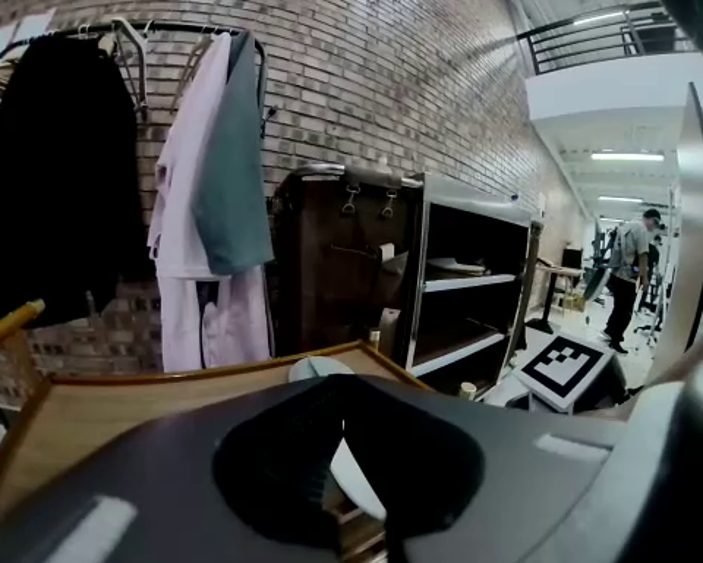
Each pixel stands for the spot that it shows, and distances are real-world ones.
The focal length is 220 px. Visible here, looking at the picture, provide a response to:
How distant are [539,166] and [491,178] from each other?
1.604 metres

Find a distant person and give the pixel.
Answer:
[630,263]

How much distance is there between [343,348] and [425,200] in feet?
1.382

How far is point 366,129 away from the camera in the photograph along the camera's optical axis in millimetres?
902

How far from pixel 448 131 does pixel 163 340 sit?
5.624 ft

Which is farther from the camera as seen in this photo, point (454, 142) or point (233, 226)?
point (454, 142)

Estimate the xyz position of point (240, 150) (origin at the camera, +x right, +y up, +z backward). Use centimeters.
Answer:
(-18.5, 22.0, -31.1)

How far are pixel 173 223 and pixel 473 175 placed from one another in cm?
174.4

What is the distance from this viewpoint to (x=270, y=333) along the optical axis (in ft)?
1.655

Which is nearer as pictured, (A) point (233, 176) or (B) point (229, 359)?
(A) point (233, 176)

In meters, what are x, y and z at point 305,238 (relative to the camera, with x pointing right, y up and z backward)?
(-0.105, 0.099, -0.491)

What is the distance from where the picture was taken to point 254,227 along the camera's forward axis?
36.0 centimetres

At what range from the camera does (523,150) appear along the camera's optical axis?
183.5 centimetres

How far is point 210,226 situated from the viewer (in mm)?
306

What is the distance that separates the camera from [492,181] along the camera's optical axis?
5.084ft

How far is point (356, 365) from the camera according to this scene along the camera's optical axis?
431 millimetres

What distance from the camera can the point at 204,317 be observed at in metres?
0.449

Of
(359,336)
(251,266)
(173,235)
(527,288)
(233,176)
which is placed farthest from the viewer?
(527,288)
